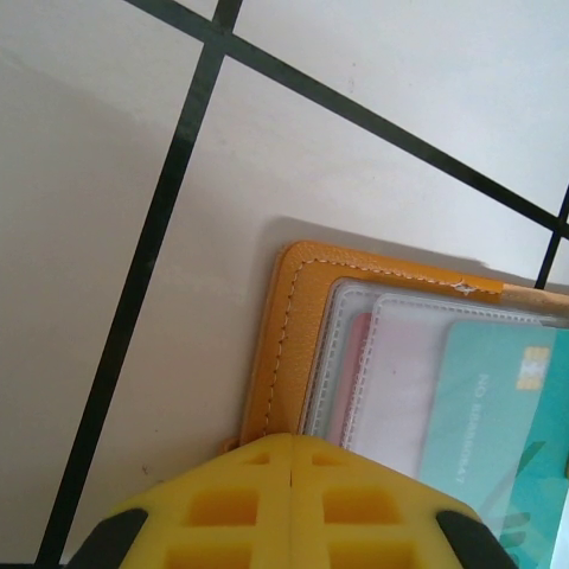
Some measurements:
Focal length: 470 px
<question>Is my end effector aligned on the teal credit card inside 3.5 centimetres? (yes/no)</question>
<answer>no</answer>
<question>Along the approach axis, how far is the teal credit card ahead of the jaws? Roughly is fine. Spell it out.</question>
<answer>two centimetres</answer>
